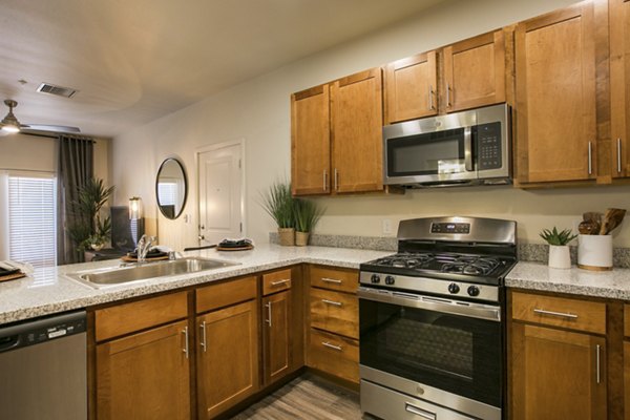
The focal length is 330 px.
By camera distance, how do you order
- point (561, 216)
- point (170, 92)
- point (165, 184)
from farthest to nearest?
point (165, 184) > point (170, 92) > point (561, 216)

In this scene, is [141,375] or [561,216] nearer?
[141,375]

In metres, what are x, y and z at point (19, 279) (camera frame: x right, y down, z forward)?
(-1.48, 0.35, 1.64)

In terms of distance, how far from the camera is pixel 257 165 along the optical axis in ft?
11.6

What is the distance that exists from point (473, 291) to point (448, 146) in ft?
2.92

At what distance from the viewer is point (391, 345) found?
189 cm

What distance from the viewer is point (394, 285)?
6.07 feet

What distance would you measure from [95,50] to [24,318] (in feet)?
8.34

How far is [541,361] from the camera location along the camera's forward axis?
149cm

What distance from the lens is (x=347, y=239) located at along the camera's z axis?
2.84 m

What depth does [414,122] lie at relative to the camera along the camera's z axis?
2.12 metres

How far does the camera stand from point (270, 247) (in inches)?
119

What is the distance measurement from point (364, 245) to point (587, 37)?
72.6 inches

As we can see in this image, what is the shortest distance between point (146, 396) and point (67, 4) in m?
2.49

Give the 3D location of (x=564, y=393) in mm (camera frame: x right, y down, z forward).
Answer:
(1101, 809, 1443)

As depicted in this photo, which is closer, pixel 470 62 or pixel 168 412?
pixel 168 412

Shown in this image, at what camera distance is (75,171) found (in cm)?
571

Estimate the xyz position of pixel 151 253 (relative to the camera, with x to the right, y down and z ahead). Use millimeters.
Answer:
(-1148, 306, 2299)

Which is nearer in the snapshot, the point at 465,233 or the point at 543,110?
the point at 543,110

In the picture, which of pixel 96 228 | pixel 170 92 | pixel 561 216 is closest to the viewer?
pixel 561 216

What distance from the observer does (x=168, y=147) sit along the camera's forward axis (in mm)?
4777

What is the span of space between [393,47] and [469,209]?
54.6 inches

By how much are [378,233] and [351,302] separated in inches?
29.0
